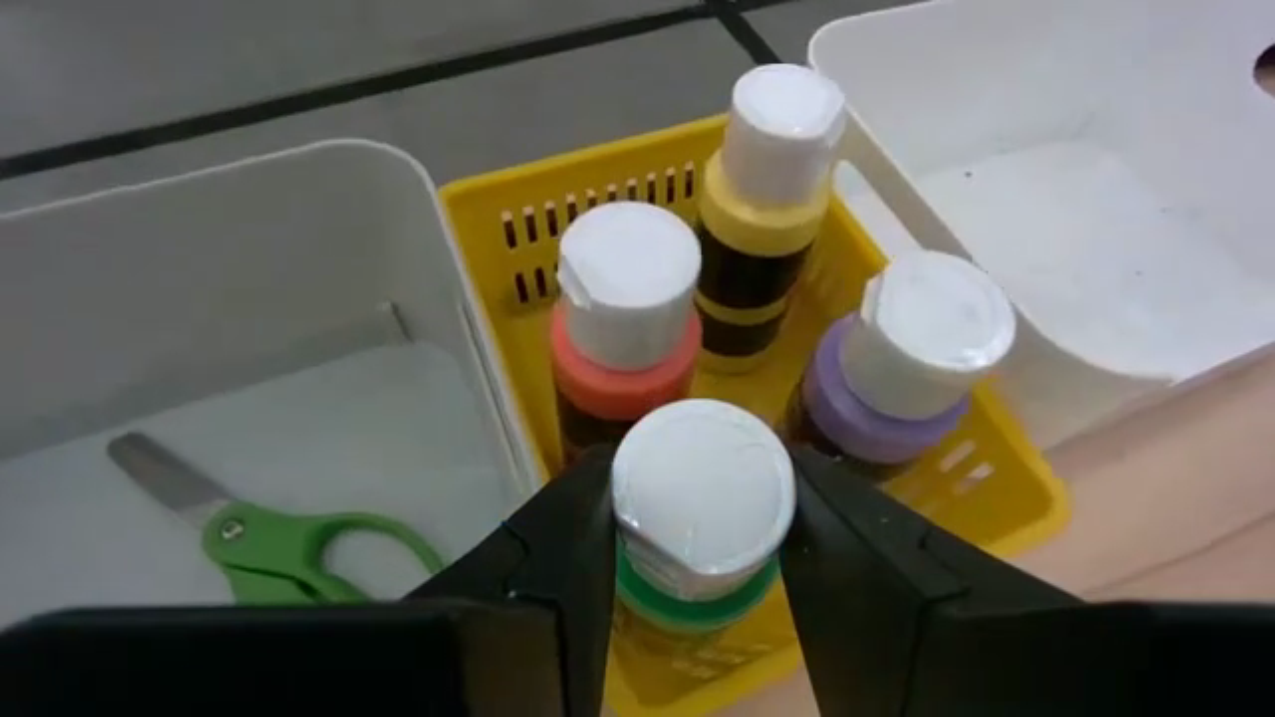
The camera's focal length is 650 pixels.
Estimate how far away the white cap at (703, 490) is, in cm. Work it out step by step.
True size ≈ 2.9 cm
Opposite edges: (703, 399), (703, 598)
Size in the image = 598 − 399 = 199 px
Depth = focal length × true size ÷ size in the image = 650 × 2.9 ÷ 199 = 9.5 cm
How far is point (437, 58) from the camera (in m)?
1.682
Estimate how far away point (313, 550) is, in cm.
18.1
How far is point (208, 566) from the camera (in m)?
0.183
